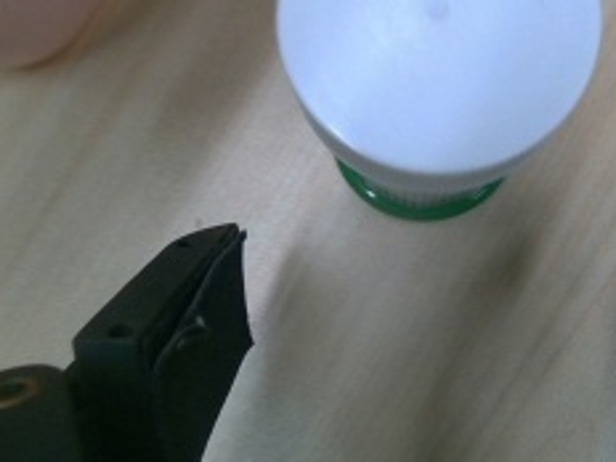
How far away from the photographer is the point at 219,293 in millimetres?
86

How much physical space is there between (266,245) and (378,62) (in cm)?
6.3

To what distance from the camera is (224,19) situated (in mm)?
132

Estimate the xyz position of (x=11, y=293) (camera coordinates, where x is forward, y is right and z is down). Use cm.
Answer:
(13.3, -6.3, 1.3)

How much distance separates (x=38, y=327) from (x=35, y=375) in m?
0.07

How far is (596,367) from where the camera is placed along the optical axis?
0.371 ft

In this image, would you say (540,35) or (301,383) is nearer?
(540,35)

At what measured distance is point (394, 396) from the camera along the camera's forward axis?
0.391ft

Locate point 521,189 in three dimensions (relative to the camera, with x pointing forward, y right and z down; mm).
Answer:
(119, 46, -9)

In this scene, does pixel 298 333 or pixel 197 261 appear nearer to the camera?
pixel 197 261

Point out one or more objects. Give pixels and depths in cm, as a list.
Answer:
- bottle [436,46]: 6.9 cm

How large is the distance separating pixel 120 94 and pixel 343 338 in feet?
0.24

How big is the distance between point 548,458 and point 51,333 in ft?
0.35

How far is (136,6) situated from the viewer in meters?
0.14

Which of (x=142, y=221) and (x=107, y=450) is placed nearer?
(x=107, y=450)

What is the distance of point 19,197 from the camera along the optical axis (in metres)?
0.14

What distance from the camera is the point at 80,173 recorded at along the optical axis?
5.24 inches

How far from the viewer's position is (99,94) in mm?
134
